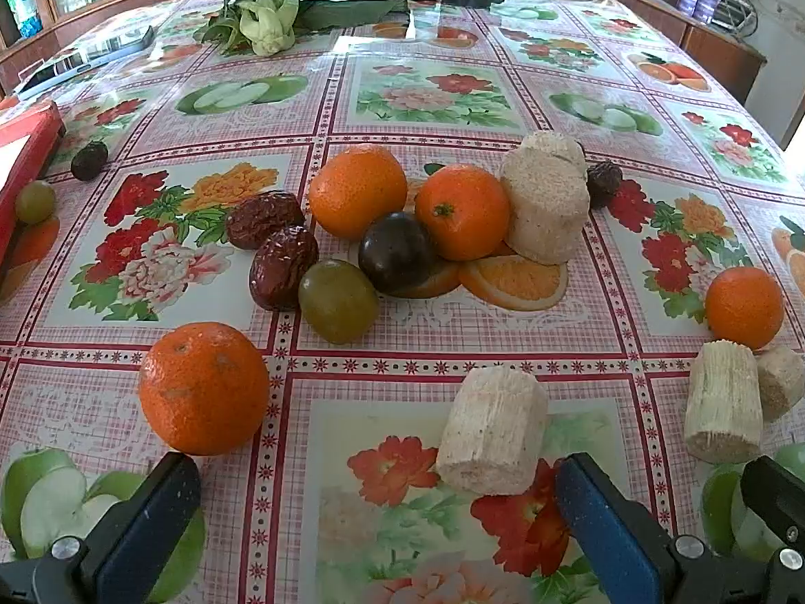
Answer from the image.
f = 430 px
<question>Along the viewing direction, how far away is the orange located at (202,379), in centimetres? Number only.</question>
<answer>9.6</answer>
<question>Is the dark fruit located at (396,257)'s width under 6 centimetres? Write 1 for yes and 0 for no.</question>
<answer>1</answer>
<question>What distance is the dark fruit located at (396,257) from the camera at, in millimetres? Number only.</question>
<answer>127</answer>
